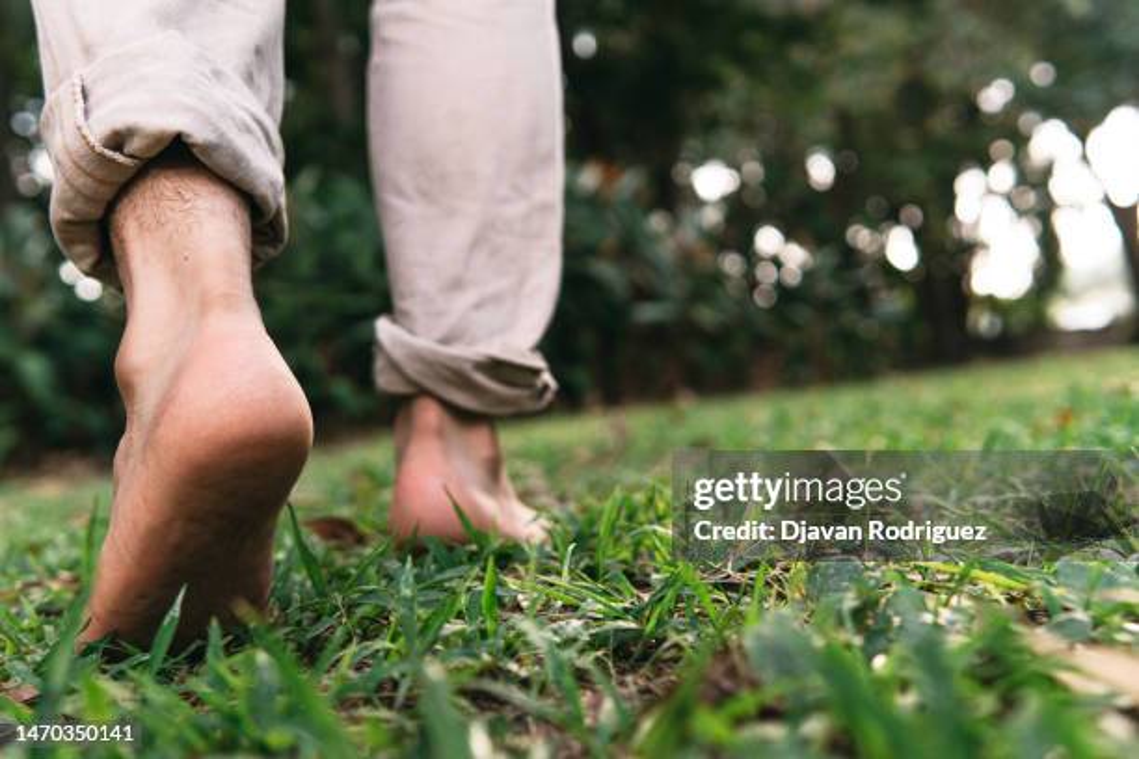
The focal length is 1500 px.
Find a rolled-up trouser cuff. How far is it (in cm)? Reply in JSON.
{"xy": [144, 127], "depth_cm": 74.1}
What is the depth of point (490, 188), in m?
0.958
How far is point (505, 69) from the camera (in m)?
0.948
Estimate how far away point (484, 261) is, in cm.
95.9
